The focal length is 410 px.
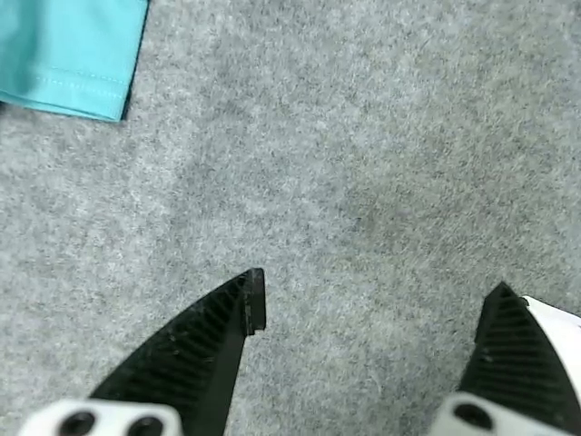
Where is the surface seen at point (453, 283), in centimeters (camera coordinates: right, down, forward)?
(8.1, 3.3, 19.5)

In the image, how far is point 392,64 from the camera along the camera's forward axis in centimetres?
18.6

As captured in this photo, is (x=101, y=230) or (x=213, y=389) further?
(x=101, y=230)

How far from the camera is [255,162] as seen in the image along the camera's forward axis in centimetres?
18.5

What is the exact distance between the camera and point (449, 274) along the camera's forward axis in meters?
0.195

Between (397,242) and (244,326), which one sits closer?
(244,326)

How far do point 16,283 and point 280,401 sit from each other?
0.130 m

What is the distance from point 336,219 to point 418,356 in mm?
76

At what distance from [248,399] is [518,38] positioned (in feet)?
0.679

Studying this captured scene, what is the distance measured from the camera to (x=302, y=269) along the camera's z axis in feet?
0.623

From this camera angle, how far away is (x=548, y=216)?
0.641 feet

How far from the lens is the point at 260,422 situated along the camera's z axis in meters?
0.194

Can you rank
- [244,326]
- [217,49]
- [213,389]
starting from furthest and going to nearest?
[217,49] → [244,326] → [213,389]

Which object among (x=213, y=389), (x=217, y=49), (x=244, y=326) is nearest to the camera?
(x=213, y=389)

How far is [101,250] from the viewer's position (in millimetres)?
183

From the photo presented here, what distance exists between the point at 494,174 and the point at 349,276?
0.082 metres

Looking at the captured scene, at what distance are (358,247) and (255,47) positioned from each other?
0.100 m

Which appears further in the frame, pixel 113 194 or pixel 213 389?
pixel 113 194

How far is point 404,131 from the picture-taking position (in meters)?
0.189

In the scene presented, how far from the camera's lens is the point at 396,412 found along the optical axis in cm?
19.8

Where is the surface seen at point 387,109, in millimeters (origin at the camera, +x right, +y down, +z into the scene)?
(49, -47, 188)

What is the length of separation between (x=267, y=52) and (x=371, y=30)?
1.87 inches

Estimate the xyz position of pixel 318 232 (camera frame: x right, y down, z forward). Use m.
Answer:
(0.018, 0.008, 0.189)
